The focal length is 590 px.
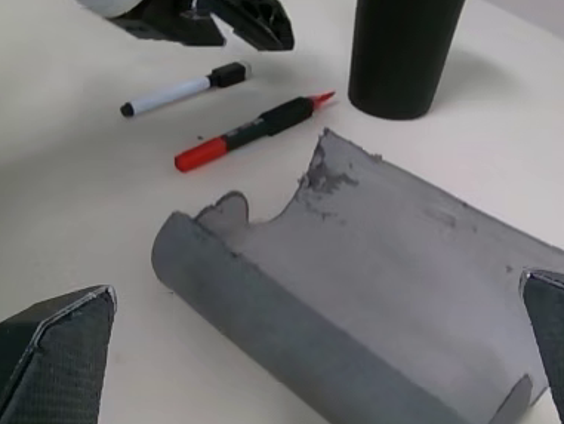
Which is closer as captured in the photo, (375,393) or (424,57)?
(375,393)

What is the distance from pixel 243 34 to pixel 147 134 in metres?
0.083

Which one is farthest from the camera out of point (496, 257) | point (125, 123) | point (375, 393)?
point (125, 123)

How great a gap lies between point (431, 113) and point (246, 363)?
260mm

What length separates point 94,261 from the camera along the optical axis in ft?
0.866

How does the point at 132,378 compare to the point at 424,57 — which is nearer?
the point at 132,378

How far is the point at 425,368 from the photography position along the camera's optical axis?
23.0 centimetres

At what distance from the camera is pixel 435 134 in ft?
1.297

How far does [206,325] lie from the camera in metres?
0.240

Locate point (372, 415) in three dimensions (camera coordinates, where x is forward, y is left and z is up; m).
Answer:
(0.188, -0.030, -0.067)

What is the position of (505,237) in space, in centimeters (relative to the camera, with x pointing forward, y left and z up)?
(24.2, -9.2, -1.1)

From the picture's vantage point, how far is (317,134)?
1.253 feet

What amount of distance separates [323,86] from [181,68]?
10.5cm

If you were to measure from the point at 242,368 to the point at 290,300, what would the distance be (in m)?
0.036

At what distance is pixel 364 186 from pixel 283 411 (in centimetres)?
11.9

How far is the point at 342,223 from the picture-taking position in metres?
0.289

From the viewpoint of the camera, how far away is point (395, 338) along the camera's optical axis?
0.241 metres

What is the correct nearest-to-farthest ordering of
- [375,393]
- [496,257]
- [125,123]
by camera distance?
[375,393]
[496,257]
[125,123]

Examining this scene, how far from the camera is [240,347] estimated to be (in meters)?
0.229

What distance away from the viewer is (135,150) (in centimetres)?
34.4

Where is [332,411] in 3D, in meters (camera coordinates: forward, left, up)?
(0.204, -0.018, -0.071)

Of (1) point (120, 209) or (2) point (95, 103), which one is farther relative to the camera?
(2) point (95, 103)

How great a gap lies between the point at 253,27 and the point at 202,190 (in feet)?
0.349
